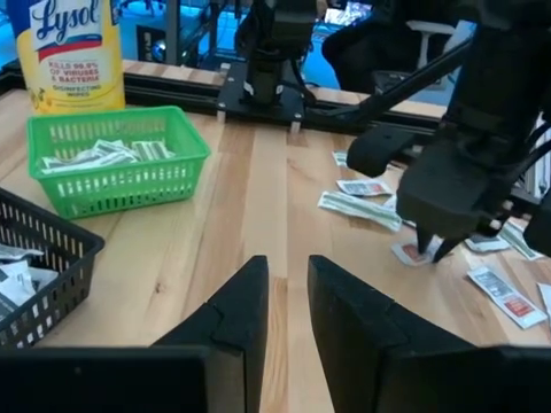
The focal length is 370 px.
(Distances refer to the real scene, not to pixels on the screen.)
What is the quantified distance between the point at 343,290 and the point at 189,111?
516 millimetres

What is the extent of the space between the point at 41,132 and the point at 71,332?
0.715ft

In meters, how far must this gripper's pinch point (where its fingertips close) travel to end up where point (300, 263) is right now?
0.229

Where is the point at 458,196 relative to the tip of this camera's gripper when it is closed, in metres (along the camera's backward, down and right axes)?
(-0.127, -0.026, 0.109)

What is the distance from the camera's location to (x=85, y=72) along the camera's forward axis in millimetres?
400

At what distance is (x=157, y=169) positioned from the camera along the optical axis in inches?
13.19

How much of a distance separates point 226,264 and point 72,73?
0.275 metres

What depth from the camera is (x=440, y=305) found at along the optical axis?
32.1 centimetres

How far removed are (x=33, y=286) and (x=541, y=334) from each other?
0.394m

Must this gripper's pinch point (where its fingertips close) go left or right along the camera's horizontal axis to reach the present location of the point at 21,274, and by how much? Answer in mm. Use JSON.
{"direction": "left", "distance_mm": 176}

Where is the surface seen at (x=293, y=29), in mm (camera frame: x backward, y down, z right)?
(-433, -206, 20)

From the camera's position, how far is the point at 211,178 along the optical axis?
16.60 inches

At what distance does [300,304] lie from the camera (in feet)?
0.980

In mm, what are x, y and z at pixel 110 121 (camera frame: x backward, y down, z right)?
(-396, -93, -180)

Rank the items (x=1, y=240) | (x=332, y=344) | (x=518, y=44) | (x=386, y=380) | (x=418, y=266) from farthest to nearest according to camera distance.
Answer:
(x=418, y=266) → (x=1, y=240) → (x=518, y=44) → (x=332, y=344) → (x=386, y=380)

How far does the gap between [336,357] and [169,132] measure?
1.280ft

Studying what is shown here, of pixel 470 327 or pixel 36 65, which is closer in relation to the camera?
pixel 470 327

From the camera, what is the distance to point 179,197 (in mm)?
374

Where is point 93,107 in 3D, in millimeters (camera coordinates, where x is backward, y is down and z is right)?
(-424, -116, -213)

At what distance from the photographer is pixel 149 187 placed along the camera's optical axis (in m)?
0.347

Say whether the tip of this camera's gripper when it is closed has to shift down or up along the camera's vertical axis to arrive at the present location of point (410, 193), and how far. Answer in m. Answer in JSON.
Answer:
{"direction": "up", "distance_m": 0.029}

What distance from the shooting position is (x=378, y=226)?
0.397m

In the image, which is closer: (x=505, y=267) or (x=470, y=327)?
(x=470, y=327)

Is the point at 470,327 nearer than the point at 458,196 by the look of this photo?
No

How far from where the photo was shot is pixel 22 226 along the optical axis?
0.271 meters

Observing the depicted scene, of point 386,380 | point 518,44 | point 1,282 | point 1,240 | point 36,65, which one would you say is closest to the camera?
point 386,380

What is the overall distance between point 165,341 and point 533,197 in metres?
0.310
